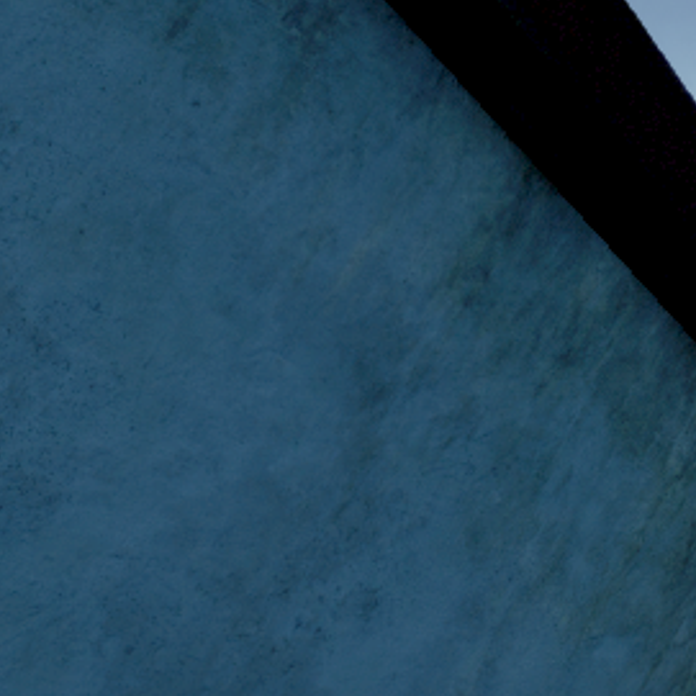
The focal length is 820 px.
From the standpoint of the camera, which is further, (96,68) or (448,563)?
(448,563)

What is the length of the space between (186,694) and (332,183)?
2.88 ft

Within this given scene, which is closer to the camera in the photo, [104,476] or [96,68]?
[96,68]

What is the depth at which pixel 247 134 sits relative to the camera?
1257mm

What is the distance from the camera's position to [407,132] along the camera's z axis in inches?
54.4

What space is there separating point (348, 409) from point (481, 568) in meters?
0.48

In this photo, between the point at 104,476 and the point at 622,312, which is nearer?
the point at 104,476

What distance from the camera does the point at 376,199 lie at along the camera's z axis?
137 centimetres

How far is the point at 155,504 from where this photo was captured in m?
1.26

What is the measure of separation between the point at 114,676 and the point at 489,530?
759 millimetres

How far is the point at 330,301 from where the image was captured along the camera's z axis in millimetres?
1360

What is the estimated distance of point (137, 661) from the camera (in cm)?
129

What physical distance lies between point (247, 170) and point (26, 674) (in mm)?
827

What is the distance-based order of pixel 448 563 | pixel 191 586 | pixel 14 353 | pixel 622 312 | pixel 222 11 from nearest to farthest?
1. pixel 14 353
2. pixel 222 11
3. pixel 191 586
4. pixel 448 563
5. pixel 622 312

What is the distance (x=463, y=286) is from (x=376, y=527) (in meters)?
0.46

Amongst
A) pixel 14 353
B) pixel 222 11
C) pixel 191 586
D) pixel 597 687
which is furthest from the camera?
pixel 597 687

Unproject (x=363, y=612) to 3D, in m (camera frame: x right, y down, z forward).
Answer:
(0.03, 0.50, 1.49)

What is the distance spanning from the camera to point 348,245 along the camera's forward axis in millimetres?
1360

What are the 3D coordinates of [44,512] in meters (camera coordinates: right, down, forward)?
(-0.44, 0.24, 1.19)

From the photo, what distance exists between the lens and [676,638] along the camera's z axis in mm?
1965

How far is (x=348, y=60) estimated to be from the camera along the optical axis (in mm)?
1316

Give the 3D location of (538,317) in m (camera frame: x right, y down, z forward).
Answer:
(0.36, -0.05, 1.58)

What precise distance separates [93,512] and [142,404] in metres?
0.18
